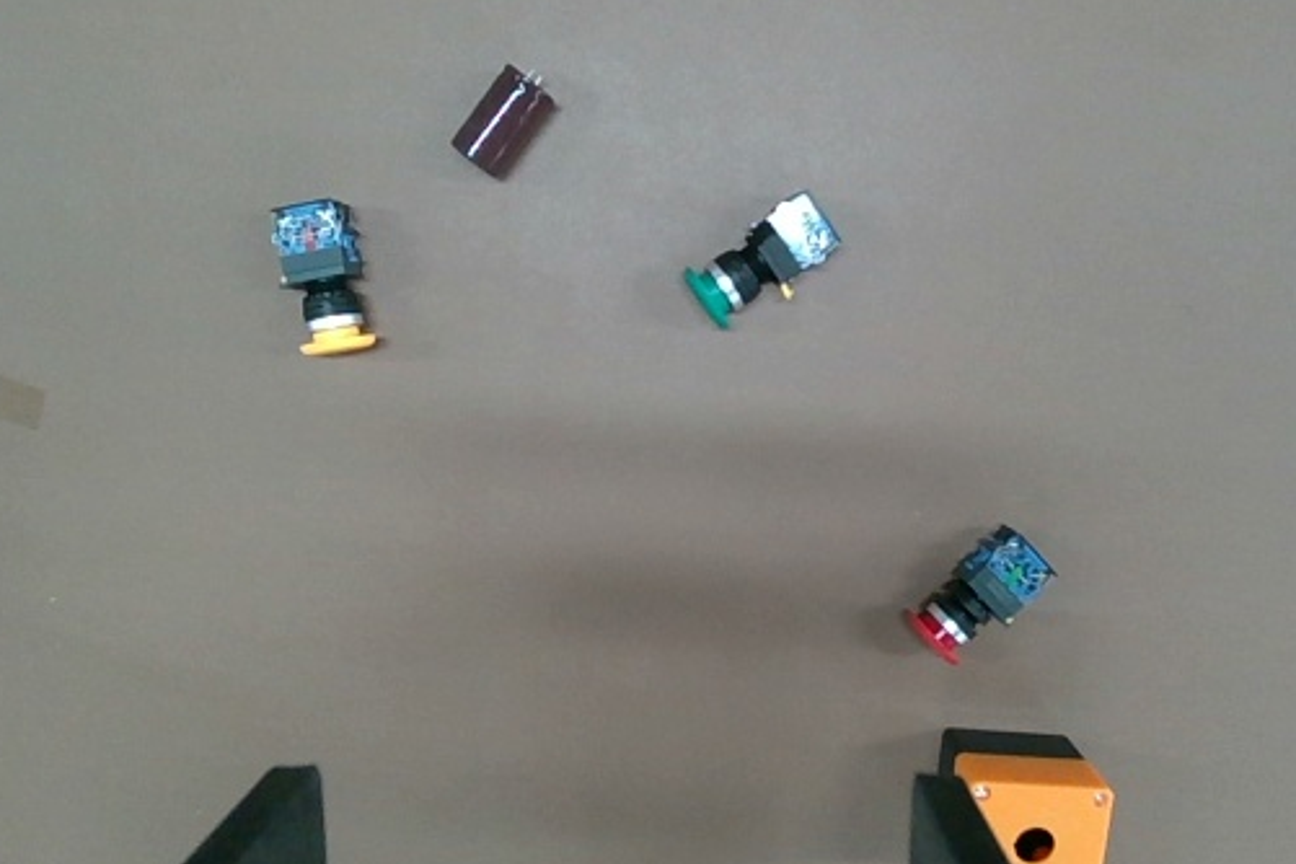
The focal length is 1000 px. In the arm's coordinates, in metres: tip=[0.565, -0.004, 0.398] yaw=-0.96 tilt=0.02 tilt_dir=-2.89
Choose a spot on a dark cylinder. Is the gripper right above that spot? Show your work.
Dark cylinder: at (516, 104)
Going straight down, the gripper lands at: (671, 440)
Error right in the image ~ -0.076 m
Error up in the image ~ 0.178 m
Image right, in the arm's axes = (cos(yaw), sin(yaw)) = (cos(-0.96), sin(-0.96)) = (0.574, -0.819)
Image up, in the arm's axes = (-sin(yaw), cos(yaw)) = (0.819, 0.574)
Move = error right * image right + error up * image up = -0.076 * (0.574, -0.819) + 0.178 * (0.819, 0.574) = (0.102, 0.164) m
Goal = tip + move = (0.565, -0.004) + (0.102, 0.164) = (0.667, 0.160) m
Distance to move = sqrt(0.102**2 + 0.164**2) = 0.193 m
Lined up (within 0.02 m)? 0.193 >= 0.02, so no
